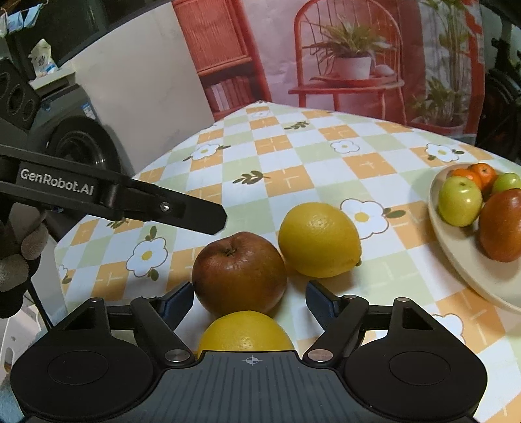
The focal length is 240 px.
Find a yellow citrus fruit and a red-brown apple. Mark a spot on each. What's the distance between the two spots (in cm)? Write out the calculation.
Yellow citrus fruit: at (321, 239), depth ~ 15.4 cm
Red-brown apple: at (239, 270), depth ~ 14.6 cm
Difference across the image ~ 5.6 cm
Depth difference = 15.4 - 14.6 = 0.8 cm
Total distance = sqrt(difference across the image**2 + depth difference**2) = sqrt(5.6**2 + 0.8**2) = 5.7 cm
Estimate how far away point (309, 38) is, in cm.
58.3
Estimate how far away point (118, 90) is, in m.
0.922
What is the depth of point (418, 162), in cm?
25.5
